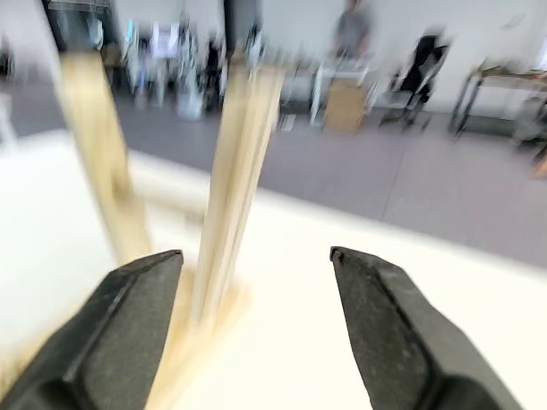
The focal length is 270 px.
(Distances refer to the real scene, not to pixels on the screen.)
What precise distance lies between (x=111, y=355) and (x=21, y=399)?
1.6 centimetres

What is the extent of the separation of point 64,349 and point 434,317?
77mm

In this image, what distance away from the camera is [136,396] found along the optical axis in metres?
0.064

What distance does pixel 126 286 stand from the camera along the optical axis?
65 millimetres

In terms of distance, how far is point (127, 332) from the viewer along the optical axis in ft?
0.202

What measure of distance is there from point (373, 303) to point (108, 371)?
64 mm

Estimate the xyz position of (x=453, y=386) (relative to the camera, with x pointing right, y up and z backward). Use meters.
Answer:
(0.034, -0.034, -0.049)

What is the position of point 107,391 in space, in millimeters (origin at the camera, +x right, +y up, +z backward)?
(-35, -39, -54)

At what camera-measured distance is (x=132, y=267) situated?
0.076 metres

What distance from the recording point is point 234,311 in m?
0.272

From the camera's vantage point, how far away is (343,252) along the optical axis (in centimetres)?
9.3

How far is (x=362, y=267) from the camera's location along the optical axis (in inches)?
3.06

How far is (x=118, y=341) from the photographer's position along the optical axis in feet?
0.191

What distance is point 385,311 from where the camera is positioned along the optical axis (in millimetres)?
64

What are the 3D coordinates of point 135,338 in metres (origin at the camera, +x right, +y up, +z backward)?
(-0.034, -0.033, -0.065)
